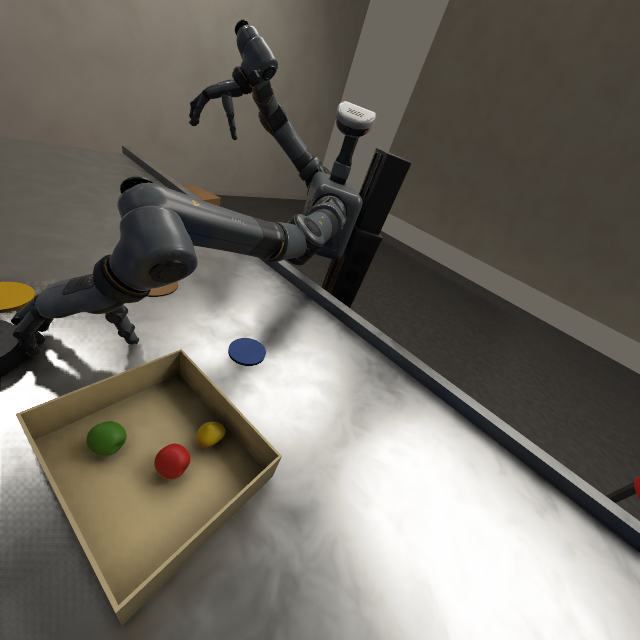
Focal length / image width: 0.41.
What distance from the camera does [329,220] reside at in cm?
75.8

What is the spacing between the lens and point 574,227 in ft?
15.52

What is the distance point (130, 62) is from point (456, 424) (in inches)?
146.04

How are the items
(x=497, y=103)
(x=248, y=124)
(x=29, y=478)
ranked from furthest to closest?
(x=497, y=103) > (x=248, y=124) > (x=29, y=478)

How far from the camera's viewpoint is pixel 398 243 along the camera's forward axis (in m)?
4.79

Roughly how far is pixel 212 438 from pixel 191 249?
0.793 ft

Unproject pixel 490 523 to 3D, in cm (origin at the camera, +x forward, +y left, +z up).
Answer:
(42.2, -25.5, -30.4)

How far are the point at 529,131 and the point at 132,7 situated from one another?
565.9cm

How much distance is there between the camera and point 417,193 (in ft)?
20.13

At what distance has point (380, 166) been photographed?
96.6cm

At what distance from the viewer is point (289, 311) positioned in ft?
2.27

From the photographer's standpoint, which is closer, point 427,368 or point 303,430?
point 303,430

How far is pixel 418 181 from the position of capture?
6.06m

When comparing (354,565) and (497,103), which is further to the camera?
(497,103)

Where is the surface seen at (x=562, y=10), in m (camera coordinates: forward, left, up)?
(4.182, -3.591, 4.583)

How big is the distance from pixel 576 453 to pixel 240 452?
8.332 feet

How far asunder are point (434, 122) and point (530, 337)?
4.69 meters

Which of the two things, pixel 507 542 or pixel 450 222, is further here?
pixel 450 222

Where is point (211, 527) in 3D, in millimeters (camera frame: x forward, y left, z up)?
(284, 109, -209)

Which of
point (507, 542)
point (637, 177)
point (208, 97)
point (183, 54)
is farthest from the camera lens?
point (637, 177)

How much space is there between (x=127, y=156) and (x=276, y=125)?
0.69m

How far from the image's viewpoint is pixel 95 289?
353mm

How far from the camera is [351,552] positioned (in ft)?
1.11
